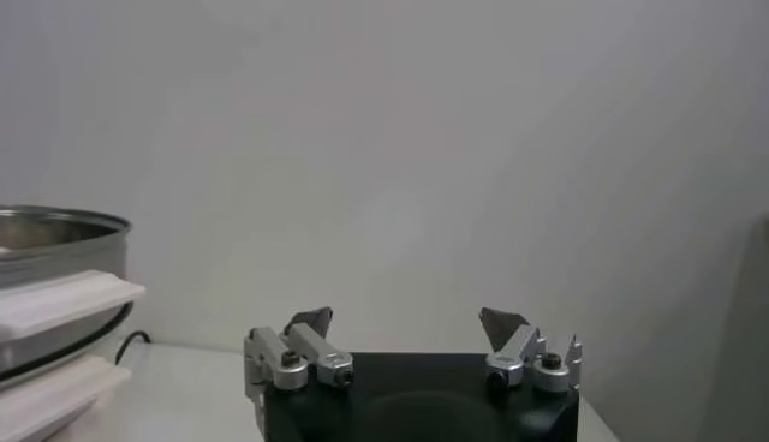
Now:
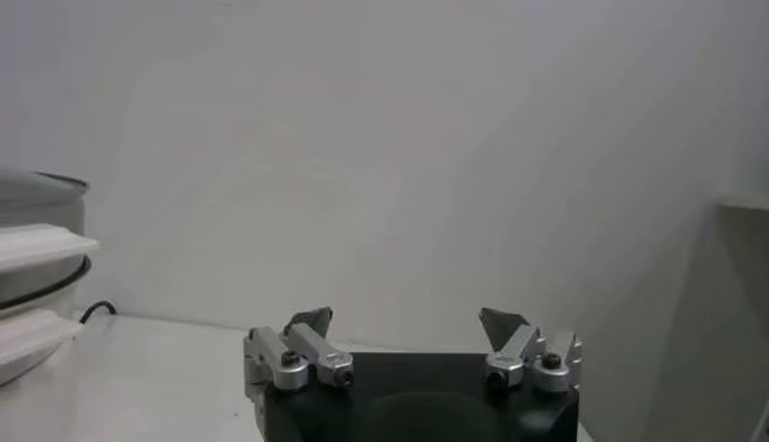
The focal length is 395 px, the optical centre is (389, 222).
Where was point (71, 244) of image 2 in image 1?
[121, 292]
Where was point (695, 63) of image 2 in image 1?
[733, 73]
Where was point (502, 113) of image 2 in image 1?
[532, 132]
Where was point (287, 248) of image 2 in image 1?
[317, 273]
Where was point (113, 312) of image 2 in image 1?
[148, 341]
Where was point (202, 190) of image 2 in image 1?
[232, 218]
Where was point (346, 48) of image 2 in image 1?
[372, 74]
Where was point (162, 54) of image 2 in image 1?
[192, 87]
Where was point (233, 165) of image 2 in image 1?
[262, 192]
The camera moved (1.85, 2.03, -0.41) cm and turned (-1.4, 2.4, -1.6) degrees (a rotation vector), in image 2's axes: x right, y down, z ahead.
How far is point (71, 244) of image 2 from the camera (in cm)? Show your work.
Same point in image 1: (121, 292)
Lens distortion: small
Without the rotation = (121, 292) rotated by (1.4, -2.4, 1.6) degrees = (95, 276)
Disparity in y = 276 - 244 = 32 px
Pixels from centre = 276 - 222 = 54 px
Depth = (focal length * move down - pixels from centre * move ahead) / disparity = (395 * 2.03 - 54 * (-0.41)) / 32 = (801.85 - (-22.14)) / 32 = 823.99 / 32 = 25.7 cm
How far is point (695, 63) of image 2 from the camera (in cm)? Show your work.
Same point in image 1: (733, 73)
Lens distortion: small
Without the rotation = (733, 73) rotated by (1.4, -2.4, 1.6) degrees = (712, 77)
Disparity in x = 712 - 695 = 17 px
Pixels from centre = 712 - 389 = 323 px
Depth = (focal length * move right - pixels from centre * move ahead) / disparity = (395 * 1.85 - 323 * (-0.41)) / 17 = (730.75 - (-132.43)) / 17 = 863.18 / 17 = 50.8 cm
